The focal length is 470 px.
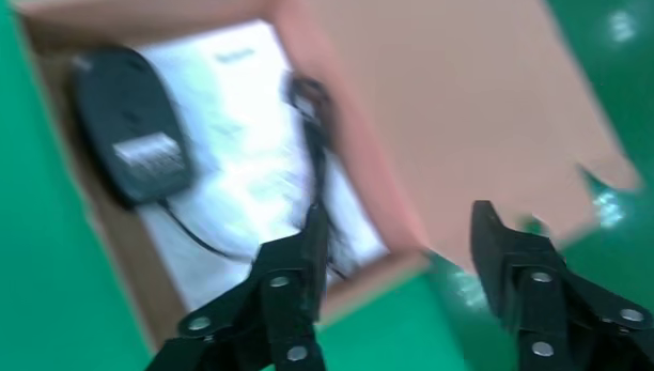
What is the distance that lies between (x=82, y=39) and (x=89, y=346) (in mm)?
193

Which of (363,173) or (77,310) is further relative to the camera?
(363,173)

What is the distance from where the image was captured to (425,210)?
325 mm

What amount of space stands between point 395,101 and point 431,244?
10.7cm

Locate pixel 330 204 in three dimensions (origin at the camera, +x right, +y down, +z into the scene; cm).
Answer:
(0.4, 1.5, 36.4)

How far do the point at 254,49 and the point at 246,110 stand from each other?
0.055 m

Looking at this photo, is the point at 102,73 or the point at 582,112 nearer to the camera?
the point at 102,73

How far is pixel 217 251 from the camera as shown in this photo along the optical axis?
323 mm

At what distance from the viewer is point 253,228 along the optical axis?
338mm

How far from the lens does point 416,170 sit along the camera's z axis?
13.03 inches

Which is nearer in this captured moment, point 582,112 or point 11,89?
point 11,89

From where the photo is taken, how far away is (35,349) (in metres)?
0.278

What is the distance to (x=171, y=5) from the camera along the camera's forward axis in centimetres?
32.7

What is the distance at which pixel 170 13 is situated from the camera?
33.3cm

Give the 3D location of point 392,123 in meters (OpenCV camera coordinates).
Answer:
(0.048, -0.044, 0.335)

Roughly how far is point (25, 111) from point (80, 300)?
129 millimetres

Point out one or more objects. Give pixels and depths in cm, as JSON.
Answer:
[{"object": "mouse", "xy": [130, 125], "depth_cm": 30.8}]

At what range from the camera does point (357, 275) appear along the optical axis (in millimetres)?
340
